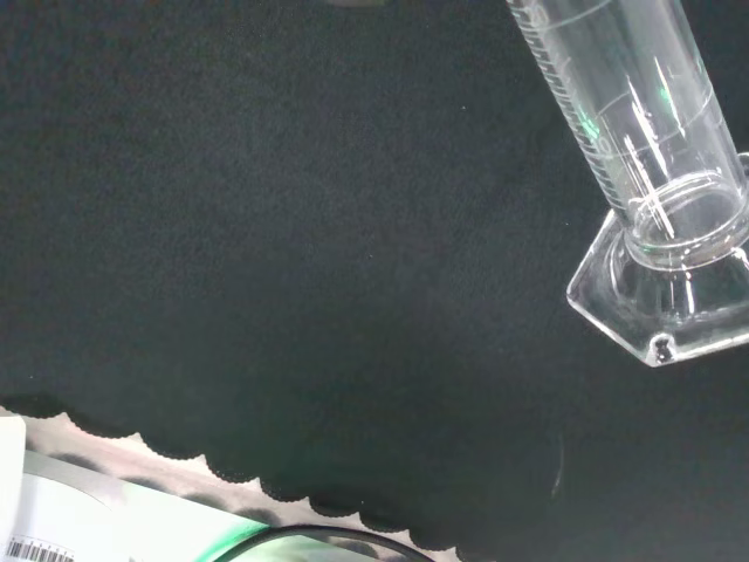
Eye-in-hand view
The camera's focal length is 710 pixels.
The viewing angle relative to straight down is 34 degrees.
